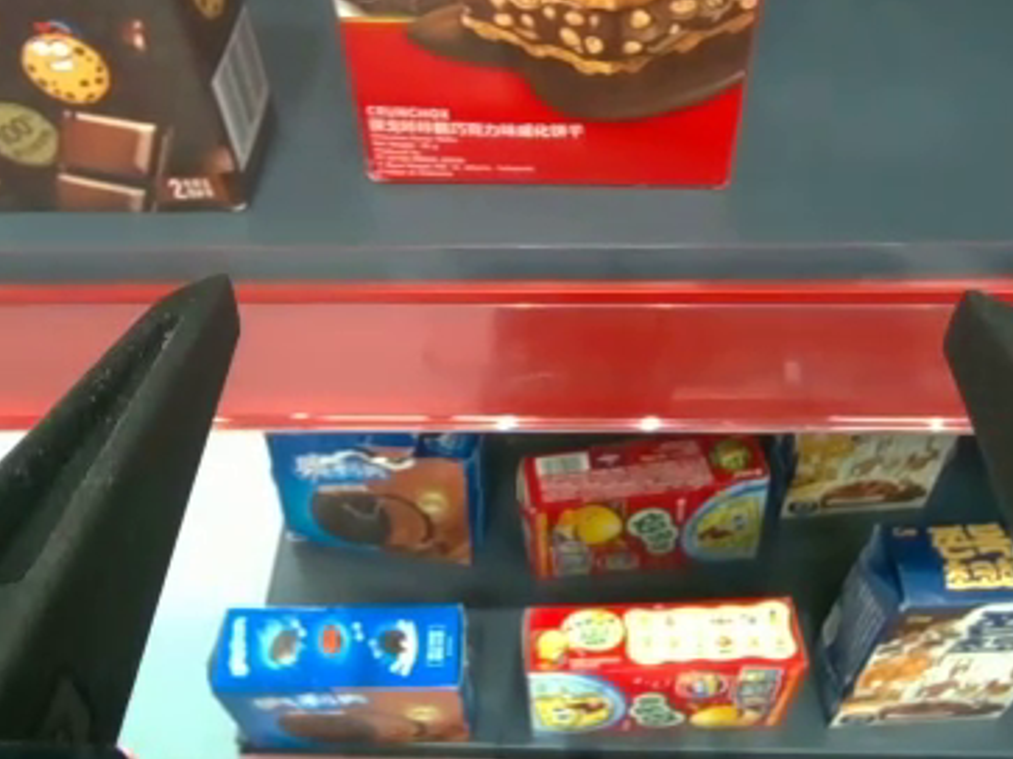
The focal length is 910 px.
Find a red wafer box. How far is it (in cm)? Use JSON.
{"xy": [696, 662], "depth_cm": 45.7}
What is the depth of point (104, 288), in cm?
21.7
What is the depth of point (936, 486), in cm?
60.2
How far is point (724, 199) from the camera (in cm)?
22.4
